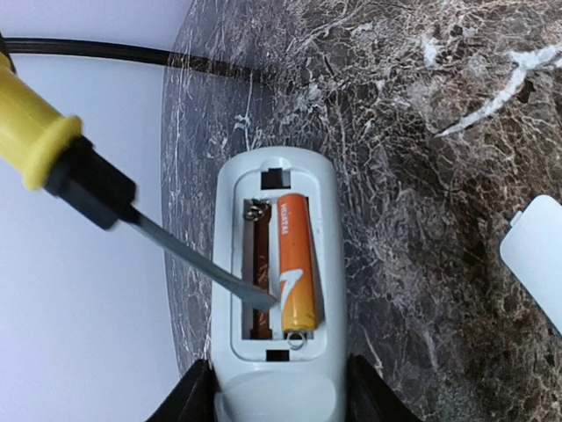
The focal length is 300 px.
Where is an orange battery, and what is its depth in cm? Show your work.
Pixel: (295, 239)
Edge pixels: (292, 194), (300, 329)
Span in pixels = sqrt((300 - 292)**2 + (329 - 194)**2) = 135 px
Physical span ~ 4.2 cm
Distance from the camera = focal length * physical span / span in pixels = 300 * 4.2 / 135 = 9.3 cm
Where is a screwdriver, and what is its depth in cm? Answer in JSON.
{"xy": [44, 144], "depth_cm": 4.3}
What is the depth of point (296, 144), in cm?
18.9
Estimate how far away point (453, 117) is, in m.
0.10
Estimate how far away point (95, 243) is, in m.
0.50
